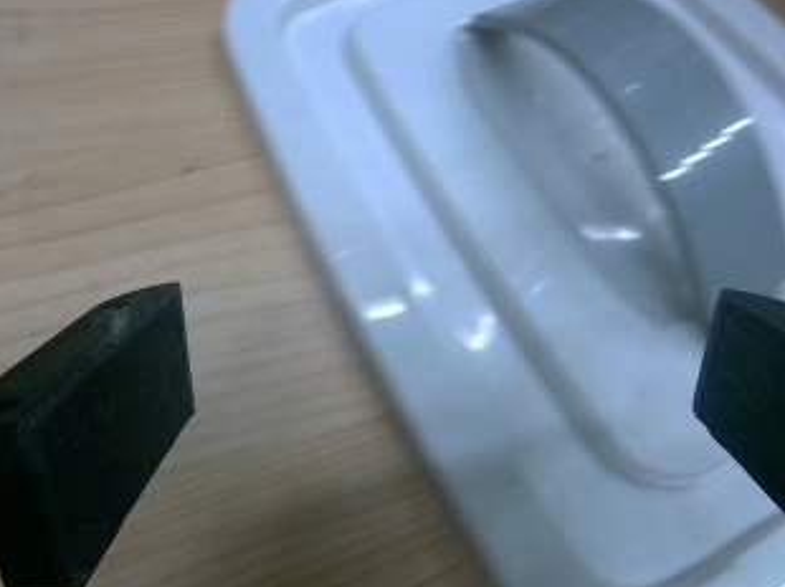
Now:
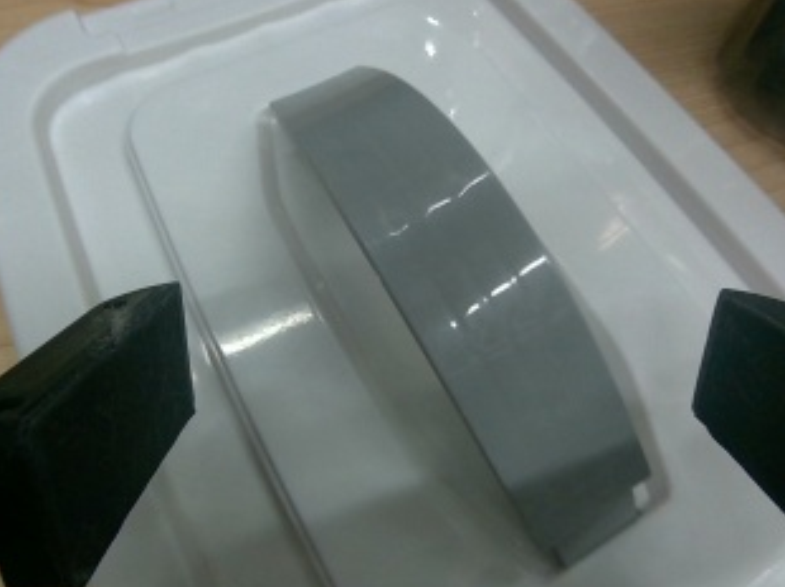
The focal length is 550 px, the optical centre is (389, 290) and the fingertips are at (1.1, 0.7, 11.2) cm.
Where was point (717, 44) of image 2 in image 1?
out of view
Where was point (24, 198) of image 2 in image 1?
[282, 81]
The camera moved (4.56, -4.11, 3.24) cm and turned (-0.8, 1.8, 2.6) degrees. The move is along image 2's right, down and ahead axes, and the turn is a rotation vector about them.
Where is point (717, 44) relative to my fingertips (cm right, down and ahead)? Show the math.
Match in image 1: out of view, so can't triangulate
Depth ≈ 17.4 cm
Right of the camera ≈ 10.5 cm
Down from the camera ≈ -7.9 cm
Offset = (right, down, depth) − fingertips = (10.5, -7.9, 17.4) − (1.1, 0.7, 11.2) = (9.4, -8.6, 6.2) cm
Would the fingertips close on that exact spot? no
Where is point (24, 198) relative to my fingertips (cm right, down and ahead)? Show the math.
Match in image 1: (282, 81)
Lens distortion: small
With the camera's turn undone = (282, 81) rotated by (0.8, -1.8, -2.6) degrees = (254, 76)
Parallax in x = 254 − 24 = 230 px
Pixels from centre = 254 − 389 = -135 px
Depth = (focal length × move right − pixels from centre × move ahead) / parallax = (550 × 4.56 − (-135) × 3.24) / 230 = (2508 − (-437.4)) / 230 = 2945.4 / 230 = 12.8 cm
Right of the camera = (x − centre x) × depth / focal length = (24 − 389) × 12.8 / 550 = -8.5 cm
Down from the camera = (y − centre y) × depth / focal length = (198 − 290) × 12.8 / 550 = -2.1 cm
Offset = (right, down, depth) − fingertips = (-8.5, -2.1, 12.8) − (1.1, 0.7, 11.2) = (-9.6, -2.8, 1.6) cm
Would the fingertips close on that exact spot? no
